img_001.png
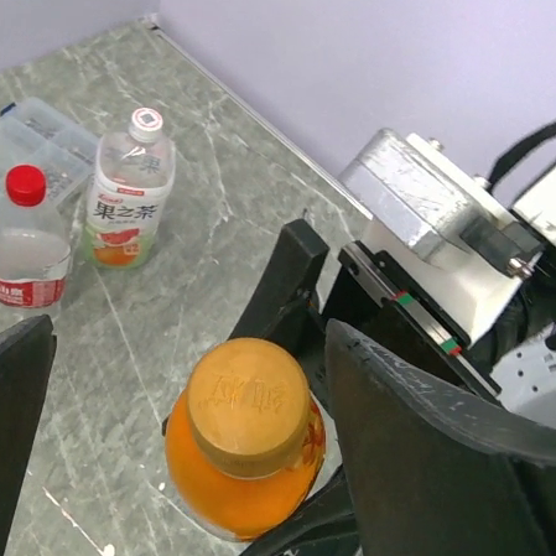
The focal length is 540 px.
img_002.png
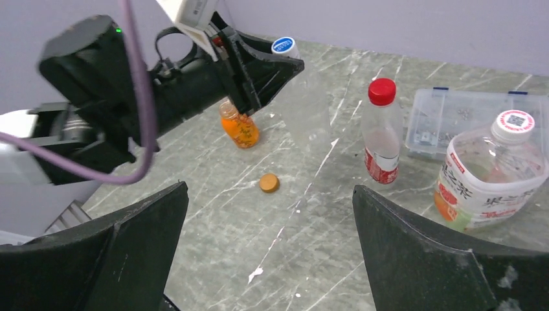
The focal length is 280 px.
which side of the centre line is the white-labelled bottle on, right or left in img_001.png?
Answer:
left
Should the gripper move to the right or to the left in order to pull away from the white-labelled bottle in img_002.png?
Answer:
left
